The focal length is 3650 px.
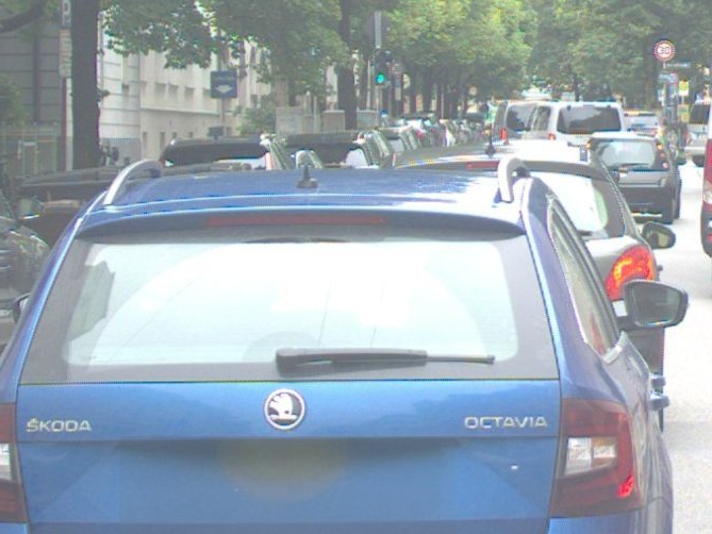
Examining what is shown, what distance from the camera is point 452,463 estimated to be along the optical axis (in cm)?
786

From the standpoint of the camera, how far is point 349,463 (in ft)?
25.6

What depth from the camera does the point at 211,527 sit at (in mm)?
7893

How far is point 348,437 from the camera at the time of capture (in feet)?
25.7

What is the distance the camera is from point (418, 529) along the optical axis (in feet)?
25.9

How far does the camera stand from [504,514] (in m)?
7.89

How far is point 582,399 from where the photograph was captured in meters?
7.86

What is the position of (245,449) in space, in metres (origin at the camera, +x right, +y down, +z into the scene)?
(-0.24, 0.39, 7.85)

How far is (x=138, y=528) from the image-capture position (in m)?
7.89

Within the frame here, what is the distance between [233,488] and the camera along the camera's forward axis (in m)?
7.94
